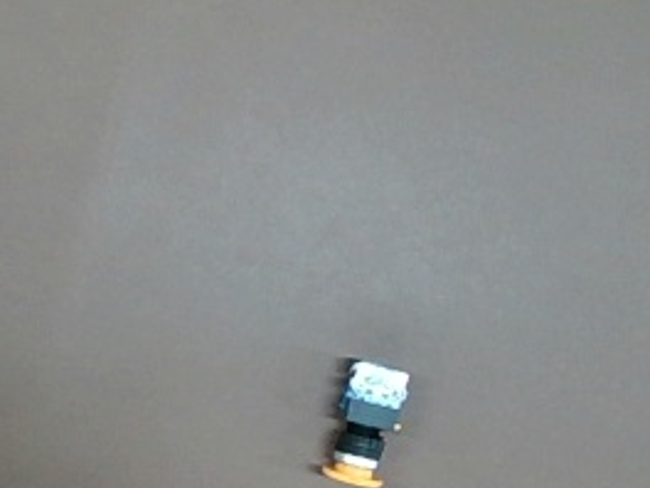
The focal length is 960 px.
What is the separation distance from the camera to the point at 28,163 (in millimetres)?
589

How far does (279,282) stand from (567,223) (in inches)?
7.57

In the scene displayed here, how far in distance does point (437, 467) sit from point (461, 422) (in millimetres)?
33

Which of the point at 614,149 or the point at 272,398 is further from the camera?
the point at 614,149

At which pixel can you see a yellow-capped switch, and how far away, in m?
(368,430), 0.606 m

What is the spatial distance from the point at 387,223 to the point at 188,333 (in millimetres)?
147

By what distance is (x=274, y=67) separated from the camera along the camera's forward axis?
2.030ft

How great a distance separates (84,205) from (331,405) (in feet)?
0.670

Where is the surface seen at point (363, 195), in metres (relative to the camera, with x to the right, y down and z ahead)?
(0.022, -0.030, 0.628)

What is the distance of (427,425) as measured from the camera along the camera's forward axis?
2.077 ft

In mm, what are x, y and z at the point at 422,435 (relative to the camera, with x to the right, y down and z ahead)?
(62, 126, 632)

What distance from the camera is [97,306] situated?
595 millimetres

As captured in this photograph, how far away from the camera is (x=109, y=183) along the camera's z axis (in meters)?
0.598

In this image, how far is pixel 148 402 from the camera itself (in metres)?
0.599

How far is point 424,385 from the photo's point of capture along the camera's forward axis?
0.633 meters

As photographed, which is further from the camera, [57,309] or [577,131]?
[577,131]

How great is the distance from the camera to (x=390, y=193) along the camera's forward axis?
63.1 centimetres
